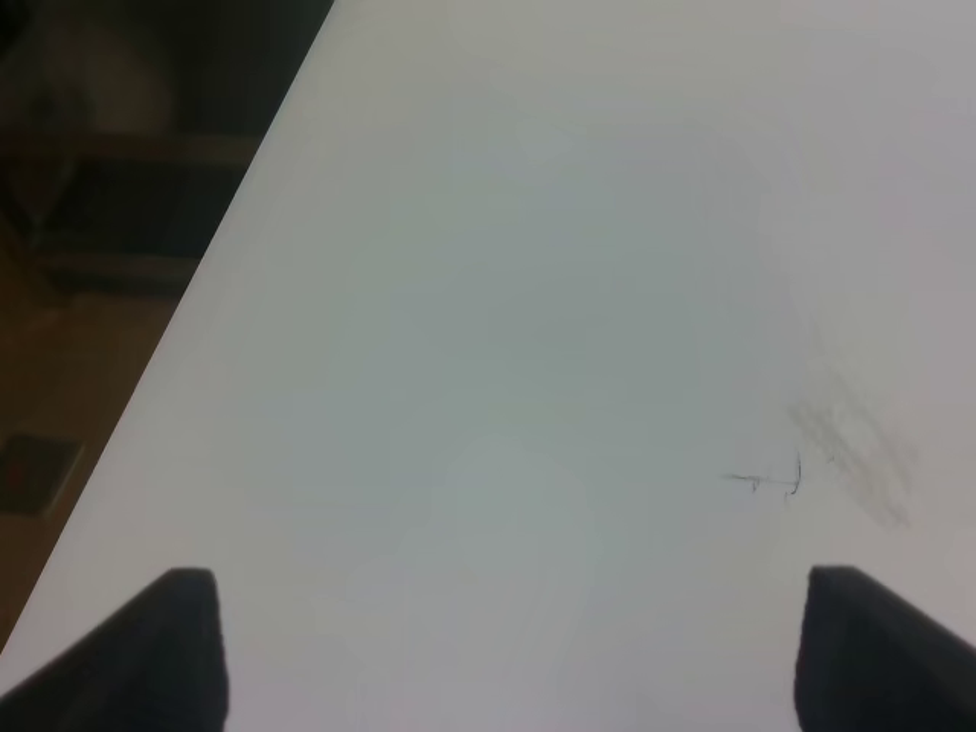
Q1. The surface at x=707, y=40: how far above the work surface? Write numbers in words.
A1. Zero millimetres

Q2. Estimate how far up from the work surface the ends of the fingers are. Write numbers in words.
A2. Two hundred thirty-five millimetres

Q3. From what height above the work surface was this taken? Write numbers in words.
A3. Three hundred fifty-three millimetres

